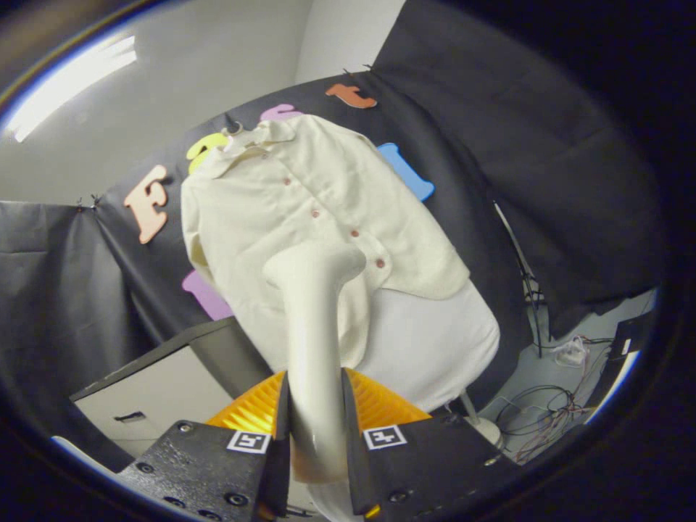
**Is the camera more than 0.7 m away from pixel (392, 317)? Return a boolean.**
false

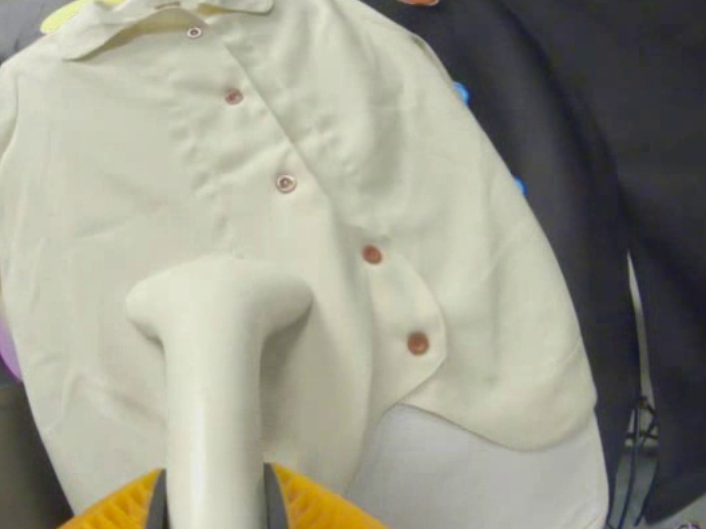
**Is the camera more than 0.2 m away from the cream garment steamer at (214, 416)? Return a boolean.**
false

